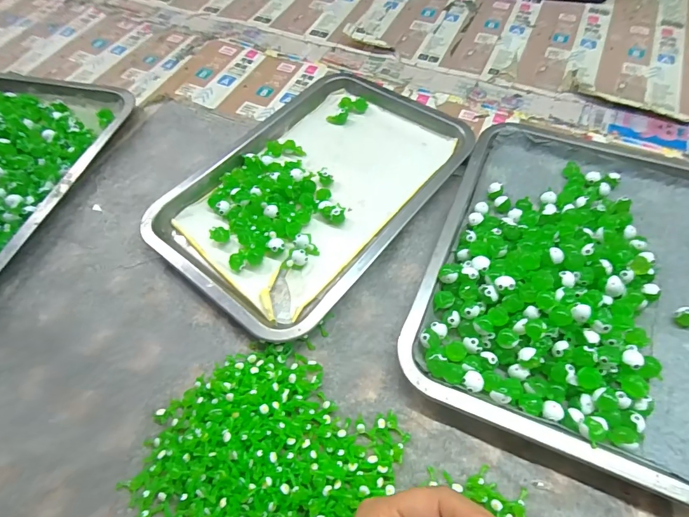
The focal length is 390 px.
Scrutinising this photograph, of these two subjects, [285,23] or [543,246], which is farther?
[285,23]

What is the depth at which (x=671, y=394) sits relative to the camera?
28.0 cm

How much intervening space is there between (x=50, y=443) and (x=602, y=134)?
59.2 cm

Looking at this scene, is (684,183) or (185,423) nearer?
(185,423)

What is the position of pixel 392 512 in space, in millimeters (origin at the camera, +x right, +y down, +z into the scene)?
(24, 127, 194)

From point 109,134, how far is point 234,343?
1.019 feet

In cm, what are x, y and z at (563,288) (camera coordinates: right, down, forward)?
(17.0, 2.3, 29.4)

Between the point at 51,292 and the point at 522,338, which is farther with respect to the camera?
the point at 51,292

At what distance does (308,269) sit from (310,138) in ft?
0.570

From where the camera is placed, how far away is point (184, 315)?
34.8 centimetres

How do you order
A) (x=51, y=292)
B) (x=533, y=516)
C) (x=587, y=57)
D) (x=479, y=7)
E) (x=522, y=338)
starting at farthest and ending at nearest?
(x=479, y=7), (x=587, y=57), (x=51, y=292), (x=522, y=338), (x=533, y=516)

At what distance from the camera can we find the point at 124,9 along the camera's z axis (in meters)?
0.629

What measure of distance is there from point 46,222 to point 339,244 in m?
0.292

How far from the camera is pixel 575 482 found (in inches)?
10.12

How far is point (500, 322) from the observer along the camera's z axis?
0.301 m

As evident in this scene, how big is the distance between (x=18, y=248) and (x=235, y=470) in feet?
0.988

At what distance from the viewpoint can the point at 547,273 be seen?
300mm

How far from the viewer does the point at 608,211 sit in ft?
1.174

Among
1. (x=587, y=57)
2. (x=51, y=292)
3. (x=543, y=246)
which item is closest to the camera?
(x=543, y=246)

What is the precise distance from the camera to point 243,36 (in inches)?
22.47

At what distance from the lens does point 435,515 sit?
0.620 ft

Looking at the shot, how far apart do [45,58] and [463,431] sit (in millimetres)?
708

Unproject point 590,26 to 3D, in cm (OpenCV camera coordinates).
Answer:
(34.5, -32.5, 53.0)
